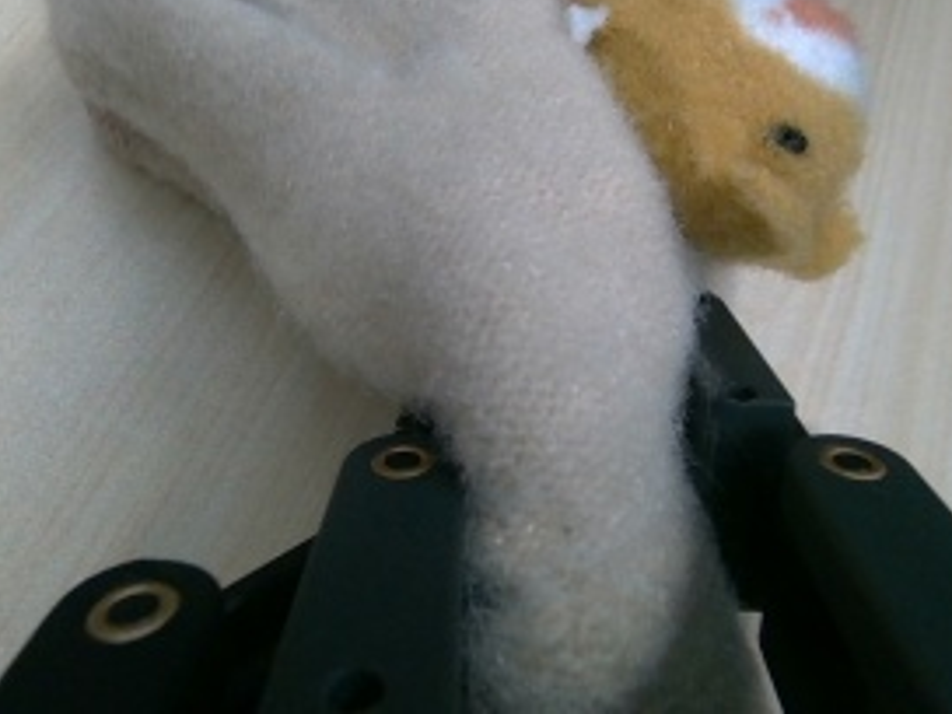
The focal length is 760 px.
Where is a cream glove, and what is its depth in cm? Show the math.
Location: (337, 68)
Endpoints: (323, 353), (638, 150)
Size in pixels = √((638 - 323)² + (353 - 150)²) = 375 px
Real size ≈ 4.2 cm
Depth = focal length · real size / size in pixels = 760 · 4.2 / 375 = 8.5 cm
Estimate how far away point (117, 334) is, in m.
0.112
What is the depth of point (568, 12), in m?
0.093
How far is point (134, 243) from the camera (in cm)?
11.8
